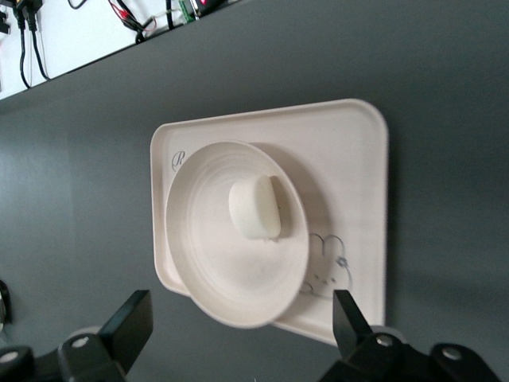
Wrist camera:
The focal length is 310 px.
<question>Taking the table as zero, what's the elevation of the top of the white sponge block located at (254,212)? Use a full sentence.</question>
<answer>The top of the white sponge block located at (254,212) is 1.8 inches above the table.</answer>
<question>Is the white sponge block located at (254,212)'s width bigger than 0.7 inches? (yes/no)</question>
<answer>Yes.</answer>
